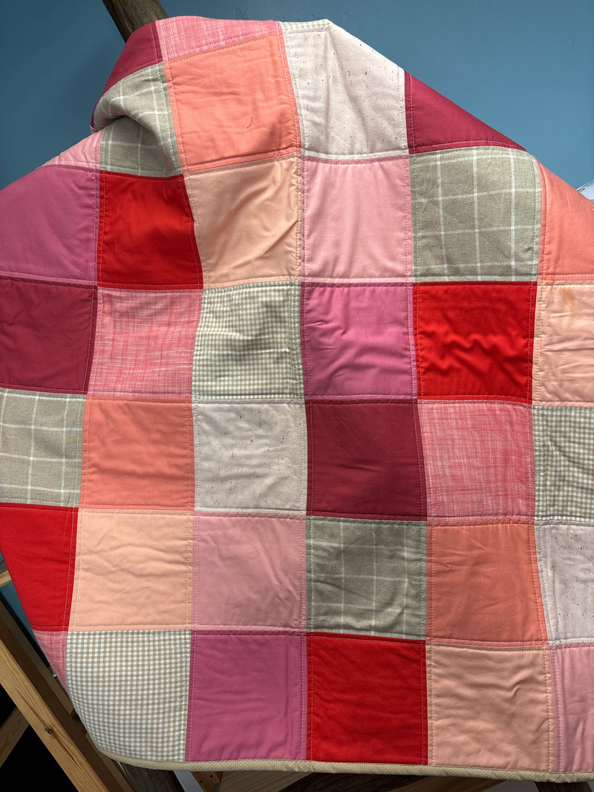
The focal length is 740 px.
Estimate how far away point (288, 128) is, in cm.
72.0
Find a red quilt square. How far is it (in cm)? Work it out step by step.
Position in the image: (366, 700)
Edges: (334, 635), (398, 761)
Apparent span = √((398 - 334)² + (761 - 635)²) = 141 px
Actual span ≈ 13.5 cm
Distance from the camera = focal length · actual span / apparent span = 740 · 13.5 / 141 = 70.9 cm
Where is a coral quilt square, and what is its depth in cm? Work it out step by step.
Position in the image: (234, 103)
Edges: (180, 147), (286, 65)
Apparent span = √((286 - 180)² + (147 - 65)²) = 134 px
Actual span ≈ 13.2 cm
Distance from the camera = focal length · actual span / apparent span = 740 · 13.2 / 134 = 72.9 cm
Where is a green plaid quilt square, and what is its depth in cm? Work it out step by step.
Position in the image: (475, 214)
Edges: (467, 148), (483, 280)
Apparent span = √((483 - 467)² + (280 - 148)²) = 133 px
Actual span ≈ 12.7 cm
Distance from the camera = focal length · actual span / apparent span = 740 · 12.7 / 133 = 70.7 cm
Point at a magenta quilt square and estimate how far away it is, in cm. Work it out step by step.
Position in the image: (247, 697)
Edges: (229, 758), (264, 632)
Apparent span = √((264 - 229)² + (758 - 632)²) = 131 px
Actual span ≈ 12.6 cm
Distance from the camera = focal length · actual span / apparent span = 740 · 12.6 / 131 = 71.2 cm
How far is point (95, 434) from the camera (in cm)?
73.8
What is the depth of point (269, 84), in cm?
72.3
